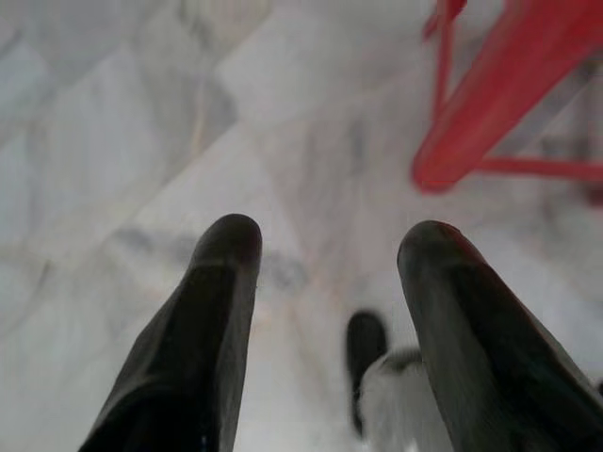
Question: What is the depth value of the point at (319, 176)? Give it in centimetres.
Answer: 70.4

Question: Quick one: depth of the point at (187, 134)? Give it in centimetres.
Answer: 76.7

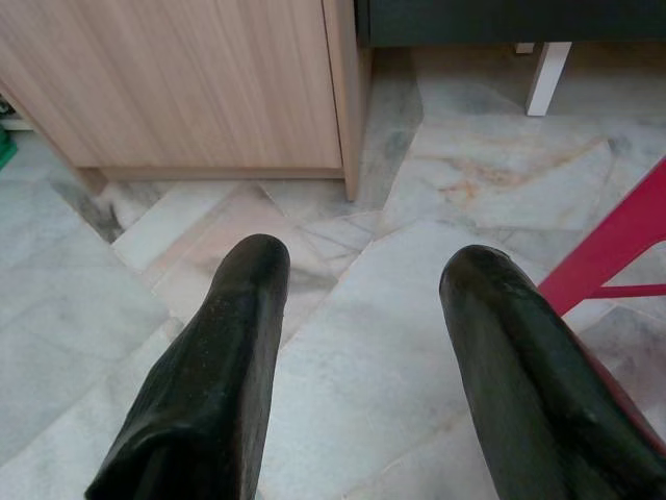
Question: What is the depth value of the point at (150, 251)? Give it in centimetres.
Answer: 82.7

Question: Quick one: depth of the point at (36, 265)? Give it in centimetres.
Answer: 84.5

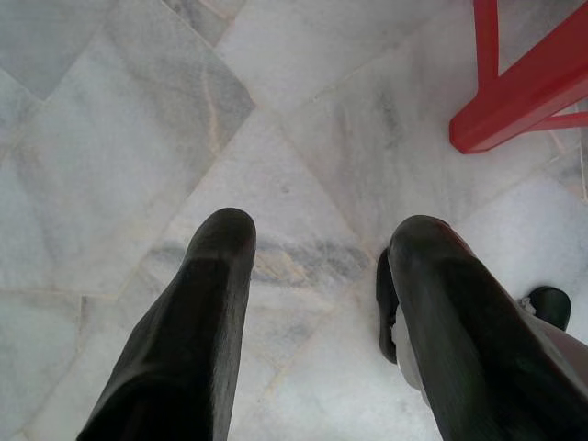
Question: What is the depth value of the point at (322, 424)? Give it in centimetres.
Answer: 65.7

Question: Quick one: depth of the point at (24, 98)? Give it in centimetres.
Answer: 71.7

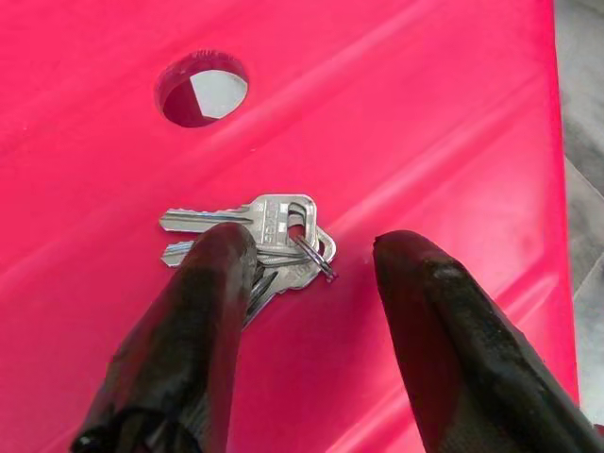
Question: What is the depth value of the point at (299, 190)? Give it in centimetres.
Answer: 11.9

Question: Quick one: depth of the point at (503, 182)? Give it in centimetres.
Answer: 12.2

